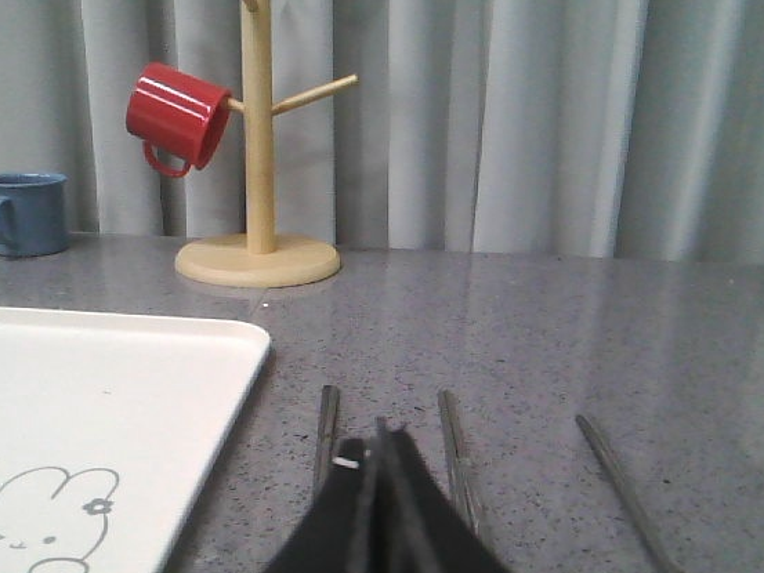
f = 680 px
how far ahead of the gripper tips is the flat bar at (x=326, y=417) along its axis
Answer in cm.
21.7 cm or so.
How far left/right must the TCP travel to sit in line with the flat bar at (x=326, y=417)? Answer in cm.
2.5 cm left, more or less.
Left/right offset of the spoon at (x=626, y=496) with respect to the end effector? Answer in cm.
My estimate is 11.0 cm right.
